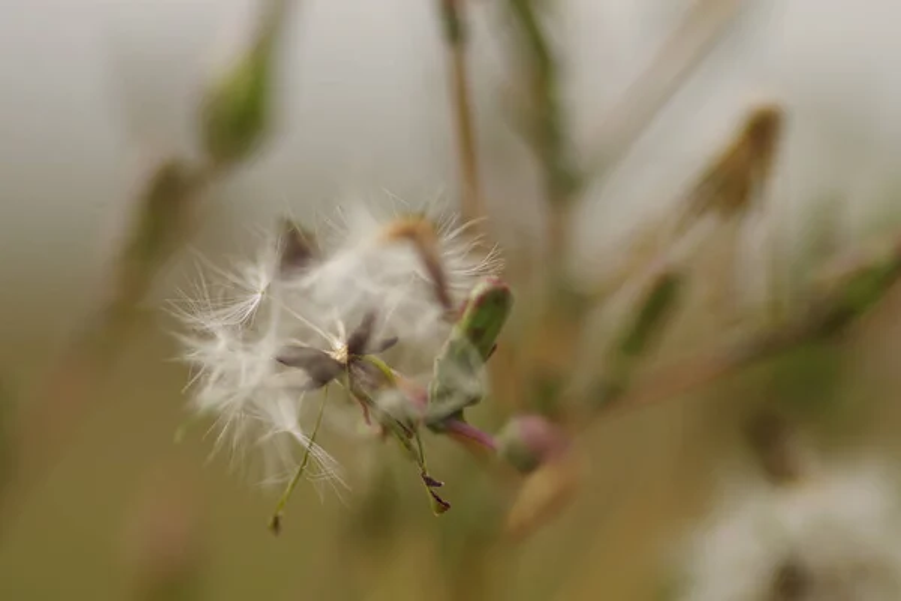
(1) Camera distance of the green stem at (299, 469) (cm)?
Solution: That's 11.2 cm.
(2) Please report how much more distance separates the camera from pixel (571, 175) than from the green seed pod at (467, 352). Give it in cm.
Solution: Looks like 4.1 cm.
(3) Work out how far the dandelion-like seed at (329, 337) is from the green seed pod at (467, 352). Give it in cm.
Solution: Around 1.2 cm, point to point.
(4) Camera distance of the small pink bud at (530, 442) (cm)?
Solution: The small pink bud at (530, 442) sits about 12.2 cm away.
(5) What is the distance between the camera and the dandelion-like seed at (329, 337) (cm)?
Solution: Somewhere near 12.2 cm.
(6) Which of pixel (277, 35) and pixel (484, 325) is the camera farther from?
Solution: I think pixel (277, 35).
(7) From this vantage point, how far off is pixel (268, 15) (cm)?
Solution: Somewhere near 15.3 cm.
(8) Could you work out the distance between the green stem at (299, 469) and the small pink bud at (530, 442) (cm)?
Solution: I get 1.8 cm.
